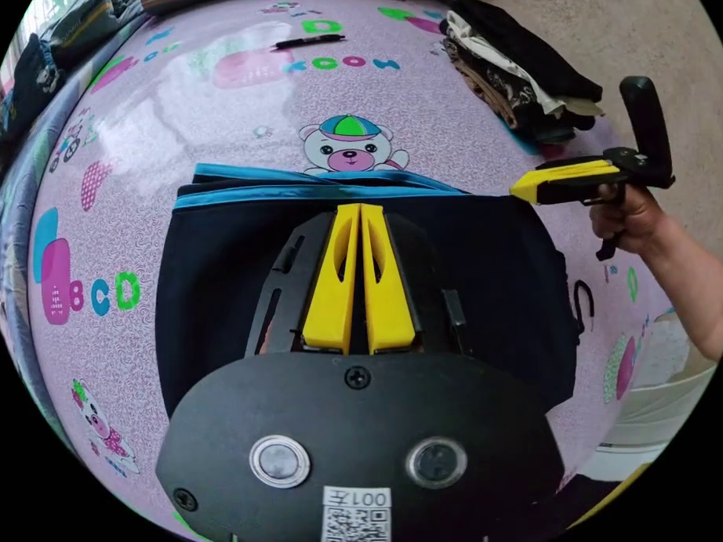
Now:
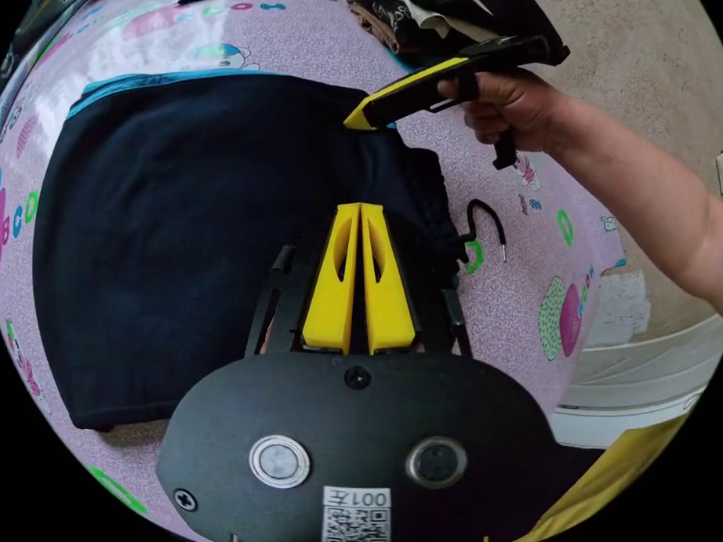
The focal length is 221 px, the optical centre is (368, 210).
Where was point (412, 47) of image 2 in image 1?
[529, 124]
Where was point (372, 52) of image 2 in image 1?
[492, 128]
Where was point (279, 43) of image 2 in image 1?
[415, 121]
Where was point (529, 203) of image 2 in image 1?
[609, 270]
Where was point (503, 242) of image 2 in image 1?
[592, 314]
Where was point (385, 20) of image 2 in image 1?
[500, 91]
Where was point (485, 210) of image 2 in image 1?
[584, 289]
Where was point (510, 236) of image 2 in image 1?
[596, 307]
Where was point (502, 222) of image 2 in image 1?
[593, 296]
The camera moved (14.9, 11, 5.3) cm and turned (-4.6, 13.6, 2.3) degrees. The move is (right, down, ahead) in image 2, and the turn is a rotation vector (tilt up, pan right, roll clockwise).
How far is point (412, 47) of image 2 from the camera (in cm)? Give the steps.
Same point in image 1: (529, 124)
Lens distortion: too large to triangulate
Depth ≈ 38.5 cm
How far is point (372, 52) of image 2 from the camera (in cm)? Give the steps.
Same point in image 1: (492, 128)
Lens distortion: too large to triangulate
Depth ≈ 40.0 cm
